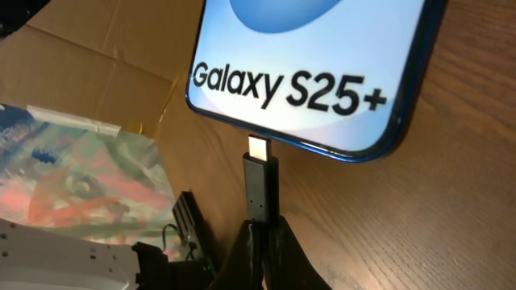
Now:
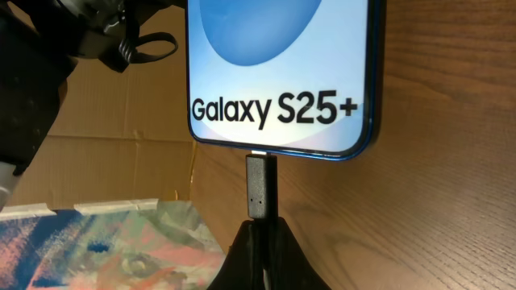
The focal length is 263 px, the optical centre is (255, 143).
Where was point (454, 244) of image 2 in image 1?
[388, 236]
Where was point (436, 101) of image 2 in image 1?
[420, 109]
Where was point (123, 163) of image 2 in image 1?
[94, 79]
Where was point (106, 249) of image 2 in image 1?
[53, 161]
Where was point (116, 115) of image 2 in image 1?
[99, 25]
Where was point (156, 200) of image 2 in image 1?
[118, 128]
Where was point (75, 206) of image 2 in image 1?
[28, 107]
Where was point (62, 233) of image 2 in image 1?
[7, 131]
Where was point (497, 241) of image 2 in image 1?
[424, 241]
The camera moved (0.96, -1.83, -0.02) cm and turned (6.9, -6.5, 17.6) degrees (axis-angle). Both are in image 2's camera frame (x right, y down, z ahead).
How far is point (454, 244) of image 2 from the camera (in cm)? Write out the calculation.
In image 1: (388, 236)
Lens distortion: small
Without the rotation = (388, 236) rotated by (-6.9, 6.5, -17.6) degrees = (465, 225)
Parallax in y = 225 − 244 = -19 px
Pixels from centre = 225 − 143 = 82 px
Depth = (focal length × move down − pixels from centre × move ahead) ÷ parallax = (263 × (-1.83) − 82 × (-0.02)) ÷ (-19) = (-481.29 − (-1.64)) ÷ (-19) = -479.65 ÷ (-19) = 25.2 cm
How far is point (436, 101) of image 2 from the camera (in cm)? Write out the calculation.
In image 1: (420, 109)
Lens distortion: small
Without the rotation = (420, 109) rotated by (-6.9, 6.5, -17.6) degrees = (446, 83)
Parallax in y = 83 − 101 = -18 px
Pixels from centre = 83 − 143 = -60 px
Depth = (focal length × move down − pixels from centre × move ahead) ÷ parallax = (263 × (-1.83) − (-60) × (-0.02)) ÷ (-18) = (-481.29 − 1.2) ÷ (-18) = -482.49 ÷ (-18) = 26.8 cm
